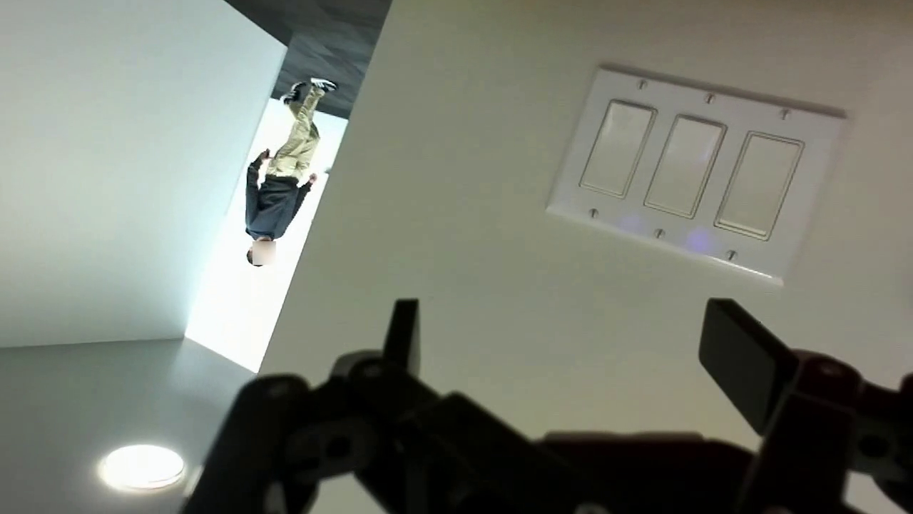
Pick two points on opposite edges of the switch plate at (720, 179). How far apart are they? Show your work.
Actual span ≈ 11.8 cm
Edge pixels: (669, 250), (720, 85)
Span in the image = sqrt((720 - 669)^2 + (250 - 85)^2) = 173 px
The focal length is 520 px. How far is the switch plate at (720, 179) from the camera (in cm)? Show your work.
Depth = focal length * actual span / span in the image = 520 * 11.8 / 173 = 35.5 cm
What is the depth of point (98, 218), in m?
3.236
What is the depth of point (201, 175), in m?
3.818
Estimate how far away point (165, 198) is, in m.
3.624
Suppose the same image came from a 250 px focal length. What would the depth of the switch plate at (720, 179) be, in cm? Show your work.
Depth = focal length * actual span / span in the image = 250 * 11.8 / 173 = 17.1 cm
